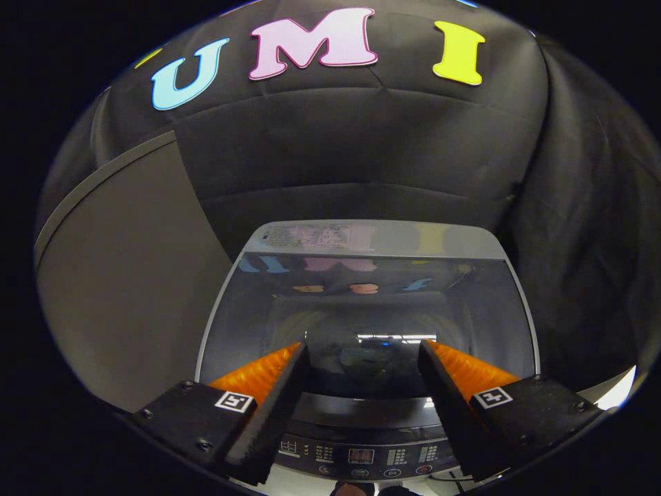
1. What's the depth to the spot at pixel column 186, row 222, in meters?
Its depth is about 0.455 m.
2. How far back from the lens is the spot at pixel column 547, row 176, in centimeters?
It's roughly 37.7 cm from the lens.
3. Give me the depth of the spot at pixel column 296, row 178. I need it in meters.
Depth: 0.538 m.
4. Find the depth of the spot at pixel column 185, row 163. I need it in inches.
Looks like 19.6 in.
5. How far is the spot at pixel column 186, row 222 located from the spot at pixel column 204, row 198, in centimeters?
Close to 17.0 cm.
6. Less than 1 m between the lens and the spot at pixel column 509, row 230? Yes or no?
Yes.
